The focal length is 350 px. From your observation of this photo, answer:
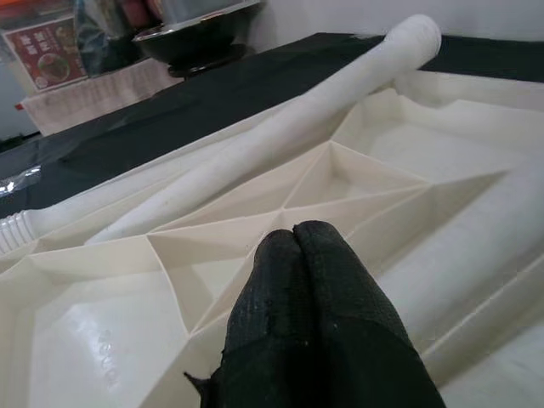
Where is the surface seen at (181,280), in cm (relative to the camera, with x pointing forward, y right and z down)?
(21.6, -5.8, 4.8)

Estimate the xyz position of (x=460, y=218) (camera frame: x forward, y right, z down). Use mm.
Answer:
(166, 89, 8)

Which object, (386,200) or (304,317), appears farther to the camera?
(386,200)

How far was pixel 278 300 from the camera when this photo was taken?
6.4 centimetres

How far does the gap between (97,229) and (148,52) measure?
872 millimetres

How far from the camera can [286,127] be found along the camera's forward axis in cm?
29.3

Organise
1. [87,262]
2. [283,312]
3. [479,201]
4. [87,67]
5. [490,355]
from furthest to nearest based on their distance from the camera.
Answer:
[87,67]
[87,262]
[479,201]
[490,355]
[283,312]

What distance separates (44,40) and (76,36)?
0.089m

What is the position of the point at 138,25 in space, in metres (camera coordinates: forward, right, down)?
(1.153, -0.451, -0.591)

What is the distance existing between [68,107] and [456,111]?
1.169 meters

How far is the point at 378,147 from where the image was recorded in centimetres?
29.8

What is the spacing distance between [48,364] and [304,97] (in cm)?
26.9

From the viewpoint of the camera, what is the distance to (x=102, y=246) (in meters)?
0.234

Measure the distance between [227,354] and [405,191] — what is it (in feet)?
0.520

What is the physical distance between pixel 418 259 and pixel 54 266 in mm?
238

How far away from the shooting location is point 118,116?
25.01 inches

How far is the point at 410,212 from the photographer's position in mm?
192

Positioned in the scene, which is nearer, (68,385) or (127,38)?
(68,385)

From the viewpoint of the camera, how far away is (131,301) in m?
0.210

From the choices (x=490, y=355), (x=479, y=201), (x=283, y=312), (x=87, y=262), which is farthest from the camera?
(x=87, y=262)

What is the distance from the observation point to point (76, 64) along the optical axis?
1.092 meters

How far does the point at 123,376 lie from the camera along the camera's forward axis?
17.0cm
